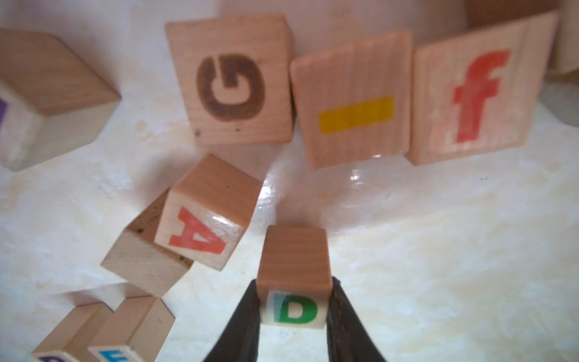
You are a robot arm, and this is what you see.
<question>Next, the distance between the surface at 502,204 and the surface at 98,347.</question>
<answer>0.239 meters</answer>
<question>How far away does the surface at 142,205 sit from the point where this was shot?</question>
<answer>0.111 meters</answer>
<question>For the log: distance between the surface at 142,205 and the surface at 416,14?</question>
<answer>0.146 meters</answer>
